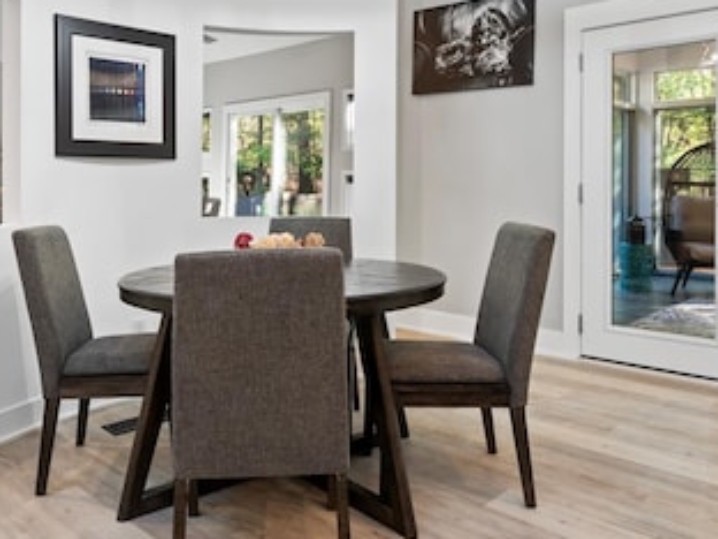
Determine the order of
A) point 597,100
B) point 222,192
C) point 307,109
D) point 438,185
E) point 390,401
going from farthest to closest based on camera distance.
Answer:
1. point 222,192
2. point 307,109
3. point 438,185
4. point 597,100
5. point 390,401

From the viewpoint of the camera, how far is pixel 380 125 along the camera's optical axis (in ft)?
13.4

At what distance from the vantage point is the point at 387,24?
13.1ft

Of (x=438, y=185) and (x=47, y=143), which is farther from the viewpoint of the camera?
(x=438, y=185)

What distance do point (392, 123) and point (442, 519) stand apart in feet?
8.03

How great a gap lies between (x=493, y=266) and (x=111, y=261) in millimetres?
1781

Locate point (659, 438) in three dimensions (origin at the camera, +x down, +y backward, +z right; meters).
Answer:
(0.67, -3.03, 1.21)

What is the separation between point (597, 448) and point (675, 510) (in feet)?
1.72

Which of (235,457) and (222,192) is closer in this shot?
(235,457)

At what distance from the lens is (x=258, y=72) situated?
7.43 m

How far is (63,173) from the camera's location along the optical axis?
2.99m

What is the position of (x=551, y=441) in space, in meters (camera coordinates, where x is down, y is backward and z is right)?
(0.67, -2.98, 0.76)

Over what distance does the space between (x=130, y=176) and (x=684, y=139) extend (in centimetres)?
292

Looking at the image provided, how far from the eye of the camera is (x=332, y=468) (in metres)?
1.81

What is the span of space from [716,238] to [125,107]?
3076 millimetres

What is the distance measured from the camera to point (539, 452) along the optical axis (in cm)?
286

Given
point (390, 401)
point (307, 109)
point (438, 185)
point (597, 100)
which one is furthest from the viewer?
point (307, 109)

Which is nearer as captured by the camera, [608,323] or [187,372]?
[187,372]

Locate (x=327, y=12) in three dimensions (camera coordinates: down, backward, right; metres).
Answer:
(-1.50, -3.85, -0.19)

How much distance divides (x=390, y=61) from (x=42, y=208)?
2165mm

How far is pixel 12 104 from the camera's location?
9.15ft

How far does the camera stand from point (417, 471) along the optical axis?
8.72ft

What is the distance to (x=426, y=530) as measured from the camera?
222 cm
